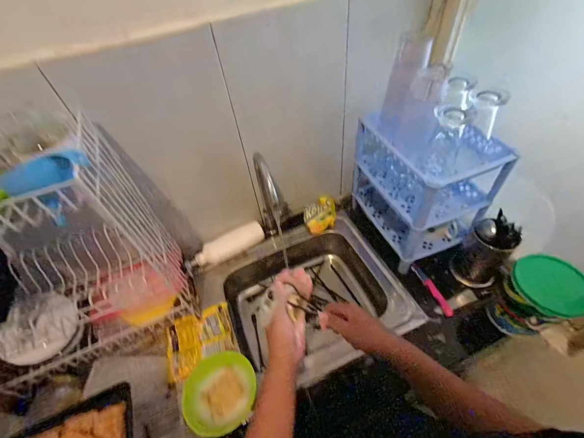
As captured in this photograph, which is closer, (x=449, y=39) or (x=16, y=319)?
(x=16, y=319)

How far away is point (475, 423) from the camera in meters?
0.371

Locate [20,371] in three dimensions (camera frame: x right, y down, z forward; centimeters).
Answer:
(-61.5, 34.5, 63.4)

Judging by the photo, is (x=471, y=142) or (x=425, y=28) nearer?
(x=471, y=142)

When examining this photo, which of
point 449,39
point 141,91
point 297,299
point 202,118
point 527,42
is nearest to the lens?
point 297,299

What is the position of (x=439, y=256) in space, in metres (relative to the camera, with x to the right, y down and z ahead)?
(0.424, 0.106, 0.802)

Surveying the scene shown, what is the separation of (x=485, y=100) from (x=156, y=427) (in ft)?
3.173

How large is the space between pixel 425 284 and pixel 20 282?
984 millimetres

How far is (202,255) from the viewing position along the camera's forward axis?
0.847 meters

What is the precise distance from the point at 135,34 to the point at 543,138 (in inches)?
43.10

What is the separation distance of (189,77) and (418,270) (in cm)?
90.0

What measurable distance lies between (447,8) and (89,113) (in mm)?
920

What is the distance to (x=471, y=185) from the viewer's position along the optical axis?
726 mm

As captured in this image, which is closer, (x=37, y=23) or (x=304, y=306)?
(x=304, y=306)

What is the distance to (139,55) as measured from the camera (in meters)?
0.777

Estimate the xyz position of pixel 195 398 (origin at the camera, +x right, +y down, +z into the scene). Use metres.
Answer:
(-0.206, 0.382, 0.594)

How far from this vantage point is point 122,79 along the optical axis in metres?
0.767

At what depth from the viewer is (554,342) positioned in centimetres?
66.1

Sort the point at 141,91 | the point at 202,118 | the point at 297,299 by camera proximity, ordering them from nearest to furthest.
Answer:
1. the point at 297,299
2. the point at 141,91
3. the point at 202,118

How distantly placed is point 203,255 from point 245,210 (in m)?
0.251

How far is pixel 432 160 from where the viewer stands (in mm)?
633

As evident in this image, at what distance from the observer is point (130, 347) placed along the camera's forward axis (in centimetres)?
69.9

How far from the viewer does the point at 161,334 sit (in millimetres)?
734
